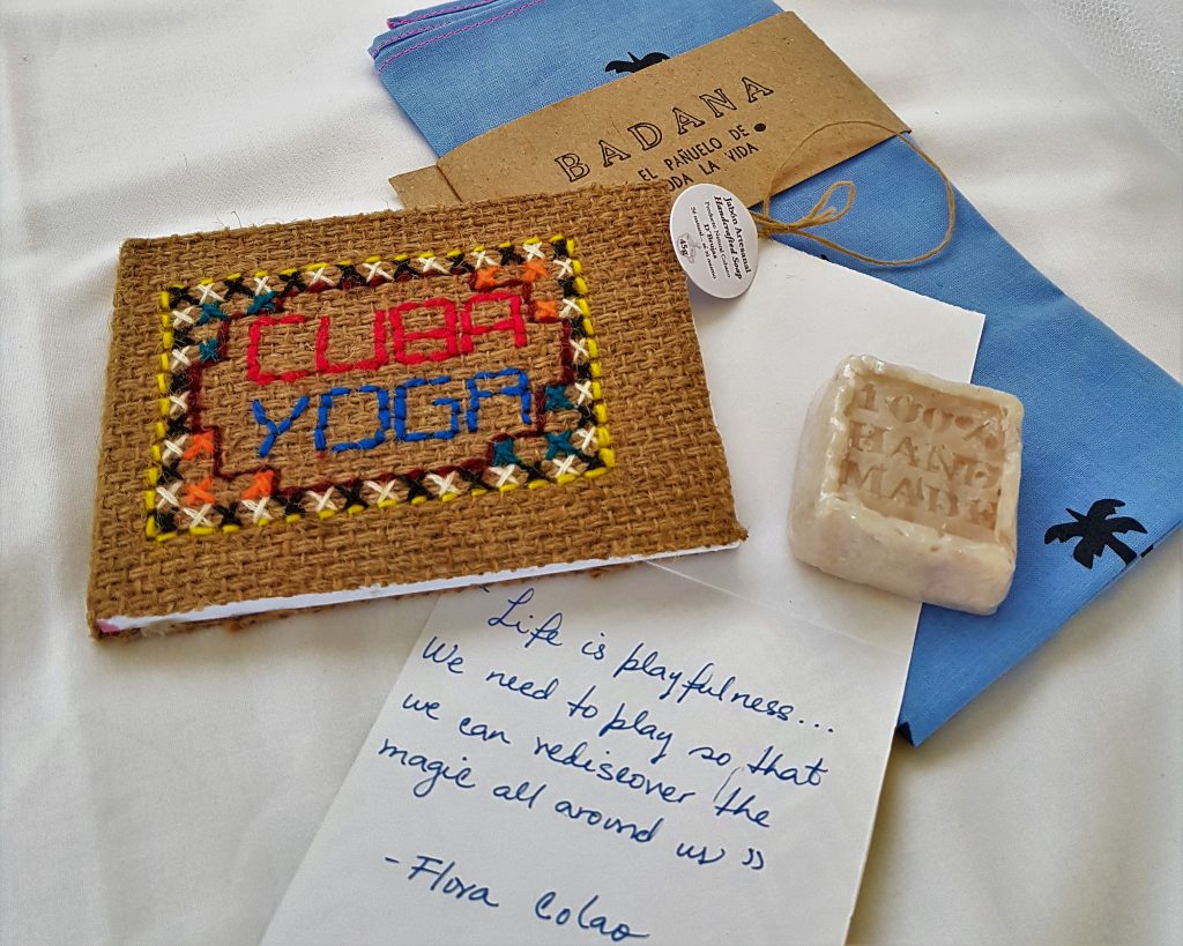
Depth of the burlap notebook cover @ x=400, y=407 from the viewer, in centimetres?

Somewhere near 32.8 centimetres.

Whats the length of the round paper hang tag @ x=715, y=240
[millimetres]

Maybe 28 millimetres.

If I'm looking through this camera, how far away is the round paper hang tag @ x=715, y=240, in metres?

That's 0.353 metres.

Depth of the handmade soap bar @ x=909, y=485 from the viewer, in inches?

12.4 inches.

